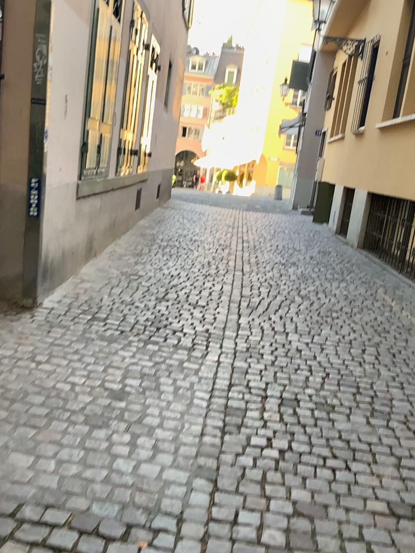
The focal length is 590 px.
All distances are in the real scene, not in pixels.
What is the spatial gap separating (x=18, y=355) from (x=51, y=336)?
41 cm

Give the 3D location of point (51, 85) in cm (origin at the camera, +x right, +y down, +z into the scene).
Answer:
(-108, -132, 409)

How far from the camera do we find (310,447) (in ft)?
8.96

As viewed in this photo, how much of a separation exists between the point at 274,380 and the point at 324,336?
1100 millimetres

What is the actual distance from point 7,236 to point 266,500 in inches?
110

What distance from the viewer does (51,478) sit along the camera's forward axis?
2.23 metres

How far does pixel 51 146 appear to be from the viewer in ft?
14.0

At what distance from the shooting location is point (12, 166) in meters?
4.11

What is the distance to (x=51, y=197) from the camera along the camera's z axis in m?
4.40

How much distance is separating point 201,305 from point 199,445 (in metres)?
2.35

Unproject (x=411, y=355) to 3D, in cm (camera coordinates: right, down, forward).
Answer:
(147, 57, 429)

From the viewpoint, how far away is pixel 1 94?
3.95 metres

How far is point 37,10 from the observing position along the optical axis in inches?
155

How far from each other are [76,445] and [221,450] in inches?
24.7

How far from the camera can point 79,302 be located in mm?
4525

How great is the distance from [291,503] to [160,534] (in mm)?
546

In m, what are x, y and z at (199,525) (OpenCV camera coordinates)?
(-0.03, 0.88, 2.09)

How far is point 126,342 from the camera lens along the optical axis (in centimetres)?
388
